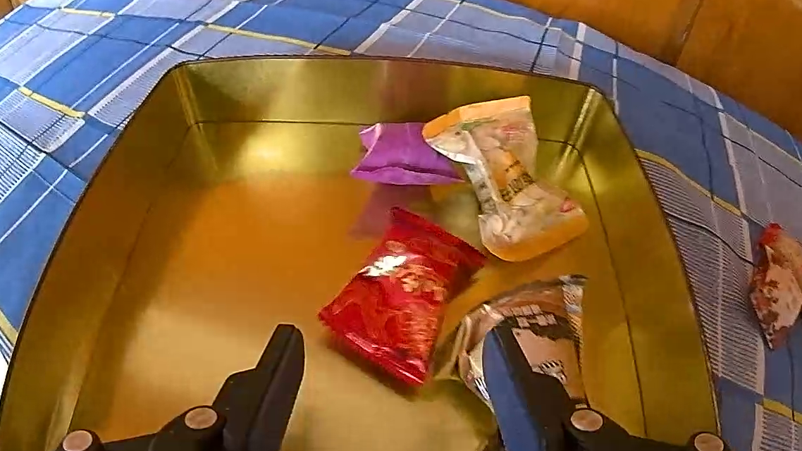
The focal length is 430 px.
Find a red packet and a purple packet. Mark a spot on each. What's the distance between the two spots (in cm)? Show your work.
Red packet: at (385, 315), depth ≈ 18.0 cm
Purple packet: at (396, 156), depth ≈ 21.8 cm
Difference in the image plane ≈ 7.3 cm
Depth difference = 21.8 − 18.0 = 3.8 cm
Straight-line distance = √(difference in the image plane² + depth difference²) = √(7.3² + 3.8²) = 8.2 cm
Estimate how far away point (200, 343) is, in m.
0.18
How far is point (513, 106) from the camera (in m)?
0.23
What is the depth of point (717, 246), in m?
0.23
